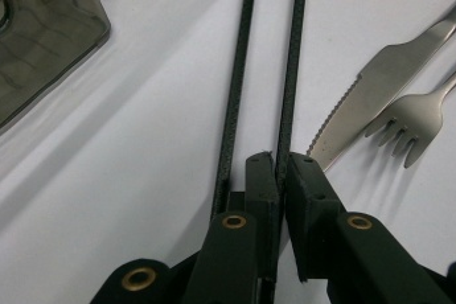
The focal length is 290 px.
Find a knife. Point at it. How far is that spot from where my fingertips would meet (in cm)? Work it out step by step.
Where the fingertips would meet: pixel (278, 178), depth ≈ 11.4 cm
Knife: pixel (394, 65), depth ≈ 14.2 cm
Forward = object depth − fingertip depth = 14.2 − 11.4 = 2.8 cm
Right of the fingertips ≈ 6.0 cm
Down from the fingertips ≈ -5.4 cm
Total distance = √(forward² + right² + down²) = √(2.8² + 6.0² + (-5.4)²) = 8.5 cm
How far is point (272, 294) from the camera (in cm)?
9.5
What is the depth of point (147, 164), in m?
0.117
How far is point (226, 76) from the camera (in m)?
0.136
